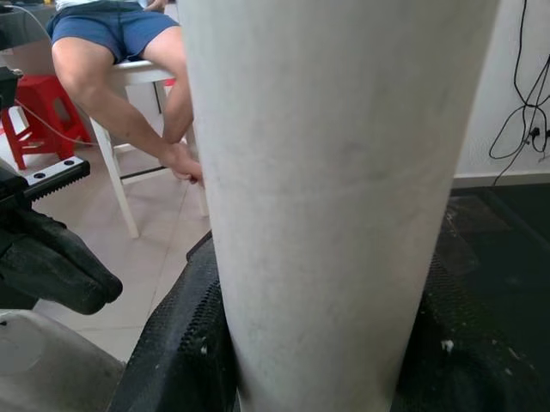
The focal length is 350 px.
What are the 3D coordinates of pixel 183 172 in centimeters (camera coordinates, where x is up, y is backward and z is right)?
(10.9, -118.9, -30.6)

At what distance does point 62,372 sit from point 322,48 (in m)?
0.357

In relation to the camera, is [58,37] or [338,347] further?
[58,37]

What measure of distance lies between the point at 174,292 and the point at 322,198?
35 mm

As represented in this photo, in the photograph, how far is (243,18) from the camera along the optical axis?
0.043 m

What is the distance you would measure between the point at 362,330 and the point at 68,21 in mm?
1273

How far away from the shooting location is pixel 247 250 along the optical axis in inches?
2.03

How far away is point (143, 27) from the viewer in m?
1.048

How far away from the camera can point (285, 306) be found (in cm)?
5.2

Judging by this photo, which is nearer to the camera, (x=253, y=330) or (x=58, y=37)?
(x=253, y=330)

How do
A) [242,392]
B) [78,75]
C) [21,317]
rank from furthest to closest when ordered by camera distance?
[78,75]
[21,317]
[242,392]

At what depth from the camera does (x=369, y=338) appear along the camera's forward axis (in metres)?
0.055

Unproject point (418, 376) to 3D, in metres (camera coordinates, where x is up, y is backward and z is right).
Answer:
(-0.031, -0.062, 0.026)

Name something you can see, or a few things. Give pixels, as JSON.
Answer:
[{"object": "white chair", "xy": [112, 166]}]

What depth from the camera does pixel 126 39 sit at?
108.6 cm

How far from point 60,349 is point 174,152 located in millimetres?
934

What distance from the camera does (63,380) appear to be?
30.1cm

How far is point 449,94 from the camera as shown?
0.046m
